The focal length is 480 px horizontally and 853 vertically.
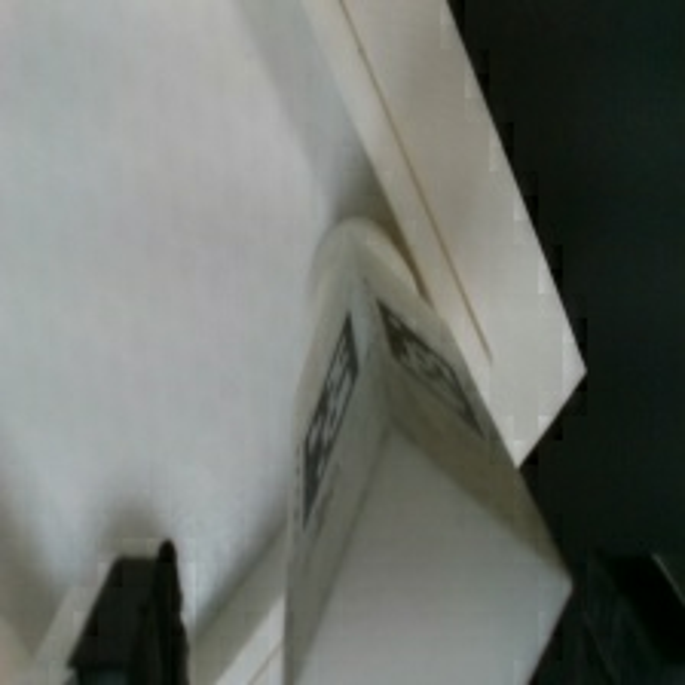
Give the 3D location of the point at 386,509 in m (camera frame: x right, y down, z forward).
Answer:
(0.005, 0.013, 0.063)

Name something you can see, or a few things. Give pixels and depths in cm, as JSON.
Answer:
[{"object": "tagged leg block", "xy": [374, 429], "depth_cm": 6.5}, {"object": "dark table", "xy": [597, 123], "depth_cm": 16.1}]

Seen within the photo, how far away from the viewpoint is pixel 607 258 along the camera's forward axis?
16.8cm

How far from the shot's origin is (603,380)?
17.5 centimetres

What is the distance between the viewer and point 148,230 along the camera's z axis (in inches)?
6.11

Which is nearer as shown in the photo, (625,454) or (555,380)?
(555,380)

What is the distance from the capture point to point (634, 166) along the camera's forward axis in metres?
0.164

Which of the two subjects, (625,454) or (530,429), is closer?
(530,429)

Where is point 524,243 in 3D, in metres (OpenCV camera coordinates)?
(0.049, -0.015, 0.135)

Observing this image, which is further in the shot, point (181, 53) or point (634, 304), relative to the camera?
point (634, 304)

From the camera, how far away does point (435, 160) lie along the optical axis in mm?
131

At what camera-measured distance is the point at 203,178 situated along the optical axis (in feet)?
0.505

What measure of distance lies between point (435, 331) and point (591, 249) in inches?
3.21

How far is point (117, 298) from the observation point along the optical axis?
0.158 m

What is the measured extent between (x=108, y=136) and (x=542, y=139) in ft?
0.456

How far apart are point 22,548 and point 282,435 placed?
9.3 centimetres

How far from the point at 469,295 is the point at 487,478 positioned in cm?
6.8

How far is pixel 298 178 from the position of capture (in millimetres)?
156
